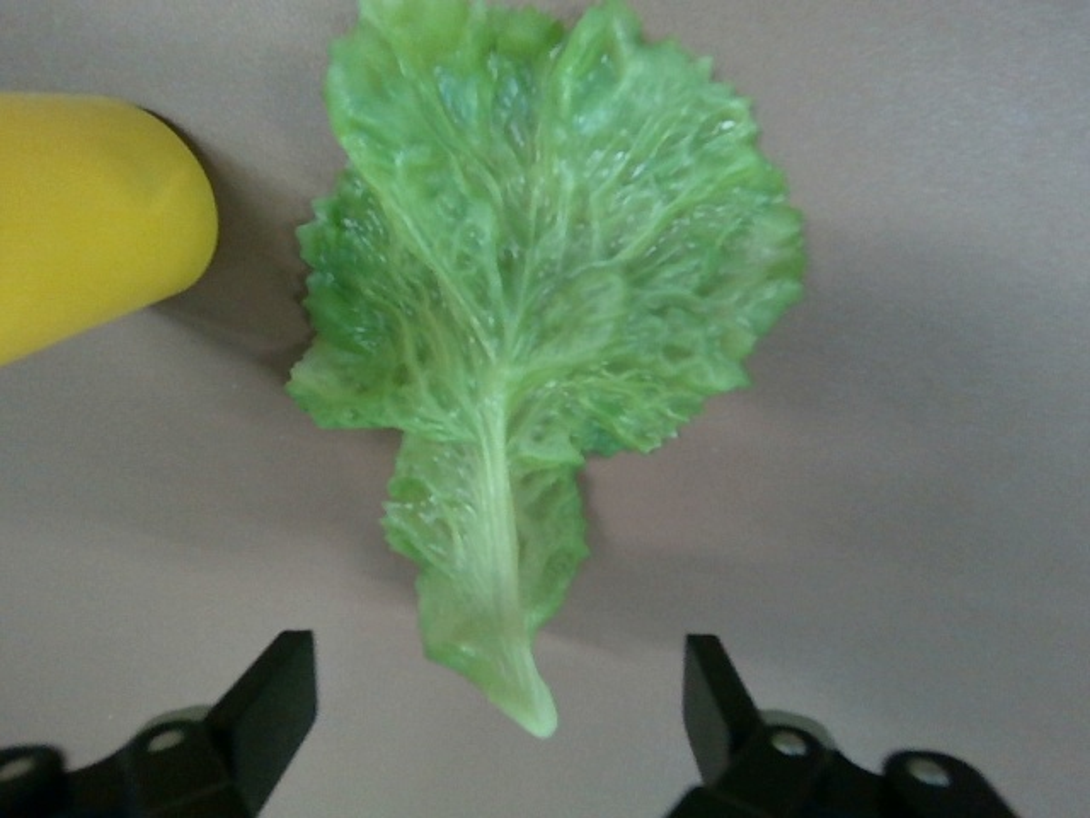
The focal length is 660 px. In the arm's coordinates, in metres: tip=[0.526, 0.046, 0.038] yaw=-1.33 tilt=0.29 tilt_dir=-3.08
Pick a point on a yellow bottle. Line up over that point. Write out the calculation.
Yellow bottle: at (108, 205)
Where the gripper would land: (507, 641)
Offset right in the image ≈ -0.072 m
Offset up in the image ≈ 0.107 m
Image right, in the arm's axes = (cos(yaw), sin(yaw)) = (cos(-1.33), sin(-1.33)) = (0.238, -0.971)
Image up, in the arm's axes = (-sin(yaw), cos(yaw)) = (0.971, 0.238)
Move = offset right * image right + offset up * image up = -0.072 * (0.238, -0.971) + 0.107 * (0.971, 0.238) = (0.087, 0.095) m
Goal = tip + move = (0.526, 0.046) + (0.087, 0.095) = (0.613, 0.141) m
Distance to move = sqrt(0.087^2 + 0.095^2) = 0.129 m
Lined up to begin with (within 0.02 m)? 0.129 >= 0.02, so no
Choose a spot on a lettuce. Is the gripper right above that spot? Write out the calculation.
Lettuce: at (554, 246)
Where the gripper would land: (507, 641)
Offset right in the image ≈ 0.012 m
Offset up in the image ≈ 0.096 m
Image right, in the arm's axes = (cos(yaw), sin(yaw)) = (cos(-1.33), sin(-1.33)) = (0.238, -0.971)
Image up, in the arm's axes = (-sin(yaw), cos(yaw)) = (0.971, 0.238)
Move = offset right * image right + offset up * image up = 0.012 * (0.238, -0.971) + 0.096 * (0.971, 0.238) = (0.096, 0.011) m
Goal = tip + move = (0.526, 0.046) + (0.096, 0.011) = (0.622, 0.057) m
Distance to move = sqrt(0.096^2 + 0.011^2) = 0.097 m
Lined up (within 0.02 m)? 0.097 >= 0.02, so no
